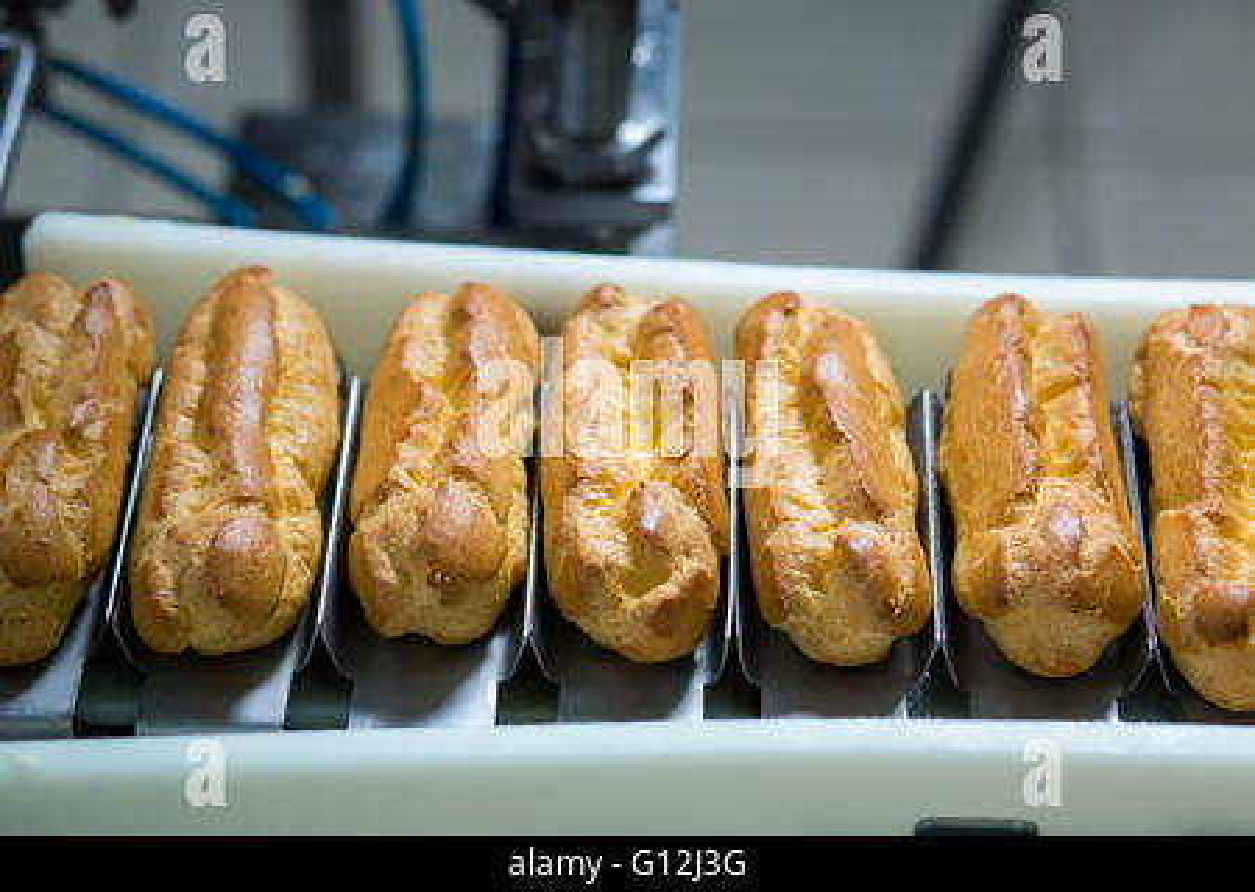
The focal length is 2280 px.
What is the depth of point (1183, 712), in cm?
69.9
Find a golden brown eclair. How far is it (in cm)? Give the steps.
Pixel: (235, 472)
Endpoints: (204, 653), (269, 271)
Size in pixels = sqrt((269 - 204)^2 + (653 - 271)^2) = 387 px
Actual size ≈ 12.0 cm
Depth = focal length * actual size / size in pixels = 2280 * 12.0 / 387 = 70.7 cm
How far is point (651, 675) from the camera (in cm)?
70.3
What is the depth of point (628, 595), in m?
0.689
